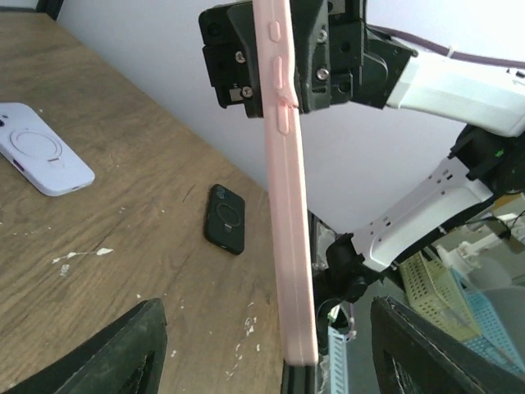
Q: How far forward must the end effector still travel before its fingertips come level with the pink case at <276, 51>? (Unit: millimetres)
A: 43 mm
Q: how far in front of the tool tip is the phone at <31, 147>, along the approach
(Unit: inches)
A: 12.8 in
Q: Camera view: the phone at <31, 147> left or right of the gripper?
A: left
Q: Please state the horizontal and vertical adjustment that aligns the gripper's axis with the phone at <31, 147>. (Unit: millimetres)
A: left: 301 mm, down: 38 mm
